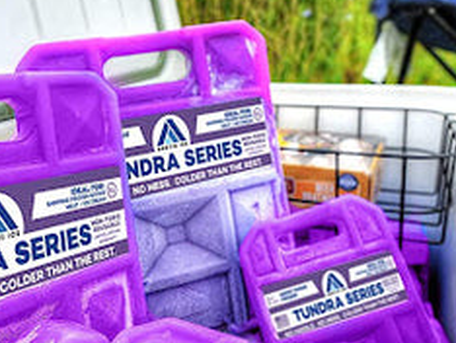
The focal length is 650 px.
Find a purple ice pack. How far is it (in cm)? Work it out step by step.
Position in the image: (193, 162)
Edges: (170, 34), (221, 326)
Span in pixels = √((221 - 170)² + (326 - 34)²) = 296 px
True span ≈ 25.7 cm
Depth = focal length × true span / span in pixels = 650 × 25.7 / 296 = 56.4 cm
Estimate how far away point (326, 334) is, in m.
0.499
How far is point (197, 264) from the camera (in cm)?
54.5
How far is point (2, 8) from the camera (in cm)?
62.7
